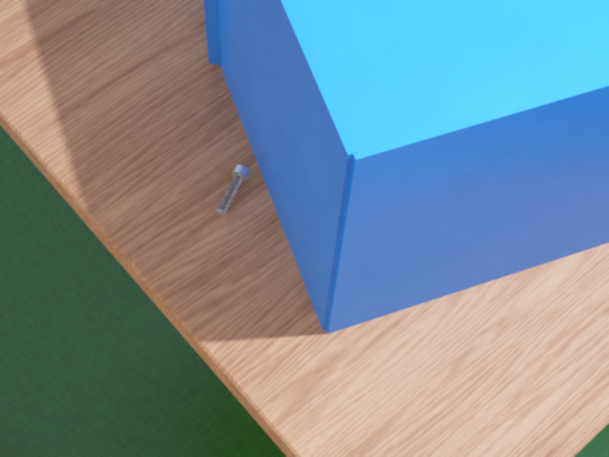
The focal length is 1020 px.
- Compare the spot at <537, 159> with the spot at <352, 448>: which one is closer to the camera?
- The spot at <537, 159> is in front.
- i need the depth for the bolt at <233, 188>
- Roughly 74.4 cm.
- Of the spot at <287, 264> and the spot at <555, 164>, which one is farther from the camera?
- Farther: the spot at <287, 264>
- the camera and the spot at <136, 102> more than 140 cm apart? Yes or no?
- no
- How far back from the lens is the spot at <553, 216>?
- Estimated at 65.8 cm.
